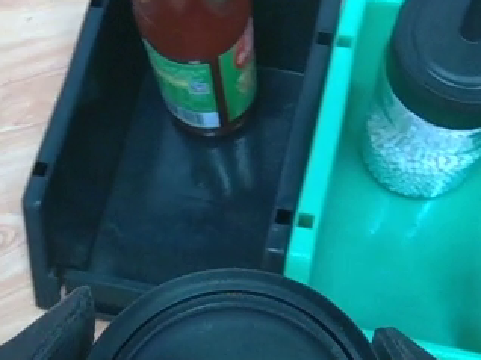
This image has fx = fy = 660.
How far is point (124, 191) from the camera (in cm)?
37.2
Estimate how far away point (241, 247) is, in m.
0.361
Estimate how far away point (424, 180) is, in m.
0.336
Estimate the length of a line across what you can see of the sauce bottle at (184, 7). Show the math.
Physical span ~ 5.0 cm
Edges: (135, 13), (250, 0)
Span in pixels = sqrt((250 - 135)**2 + (13 - 0)**2) = 116 px
